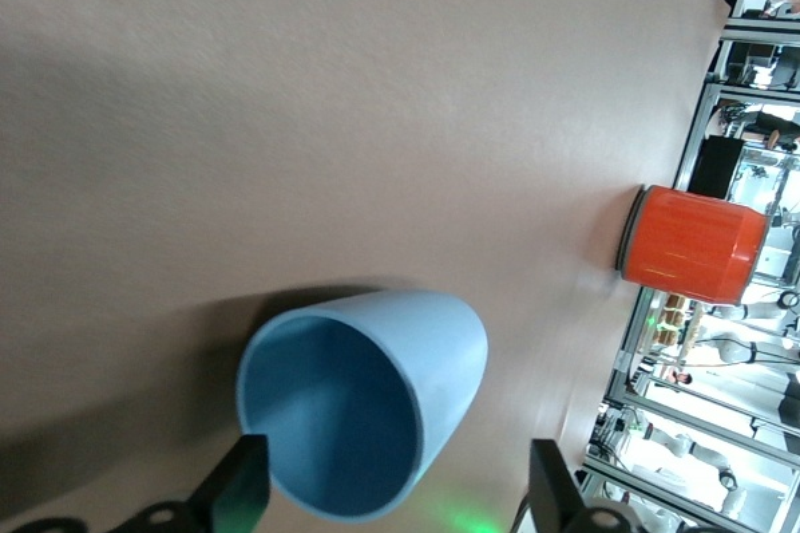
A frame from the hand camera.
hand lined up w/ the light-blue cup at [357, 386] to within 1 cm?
No.
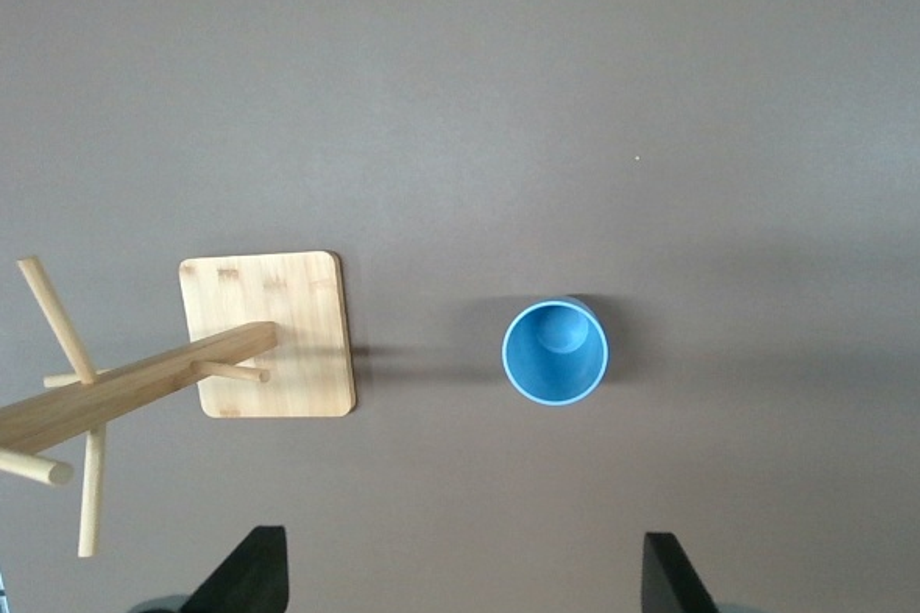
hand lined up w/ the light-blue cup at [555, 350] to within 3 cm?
No.
